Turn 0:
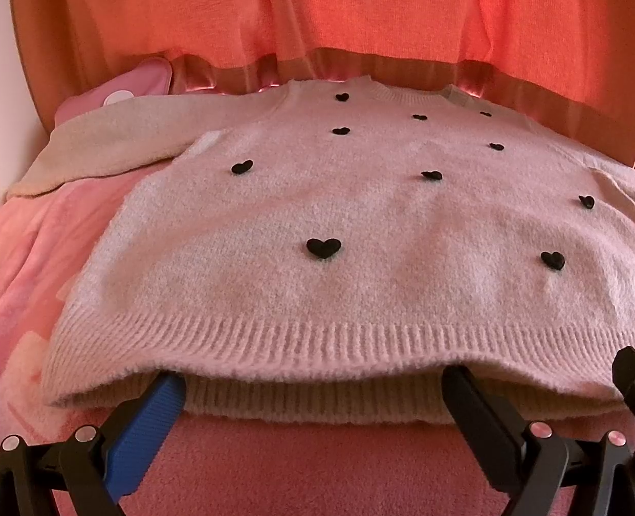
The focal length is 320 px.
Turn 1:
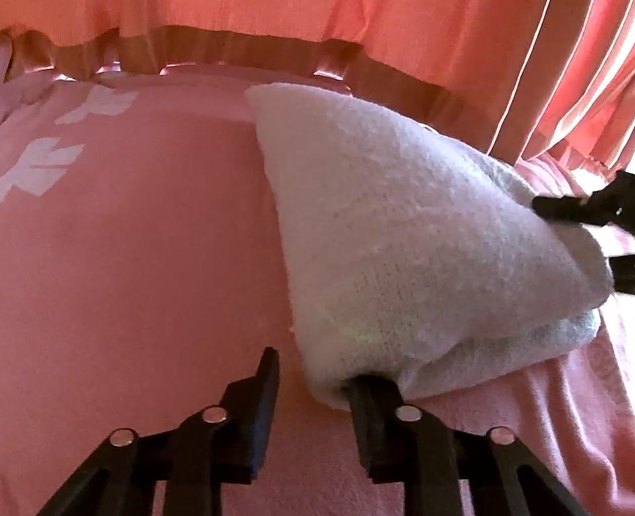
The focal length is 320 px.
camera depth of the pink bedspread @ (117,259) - 166 millimeters.
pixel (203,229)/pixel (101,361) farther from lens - Pixel (203,229).
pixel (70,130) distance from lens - 240 millimeters.
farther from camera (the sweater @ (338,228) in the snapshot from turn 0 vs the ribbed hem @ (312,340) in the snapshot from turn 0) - The sweater.
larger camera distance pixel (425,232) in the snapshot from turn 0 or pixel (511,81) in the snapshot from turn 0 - Pixel (511,81) in the snapshot from turn 0.
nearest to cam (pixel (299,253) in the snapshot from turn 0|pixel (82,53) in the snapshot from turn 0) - Pixel (299,253) in the snapshot from turn 0.
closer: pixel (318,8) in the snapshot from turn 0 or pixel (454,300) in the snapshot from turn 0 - Pixel (454,300) in the snapshot from turn 0.
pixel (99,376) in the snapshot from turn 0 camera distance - 108 millimeters.
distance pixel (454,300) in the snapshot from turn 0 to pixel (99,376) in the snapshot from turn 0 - 168 millimeters.
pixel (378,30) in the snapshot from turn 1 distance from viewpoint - 358 millimeters.
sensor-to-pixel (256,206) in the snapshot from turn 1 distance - 224 millimeters.
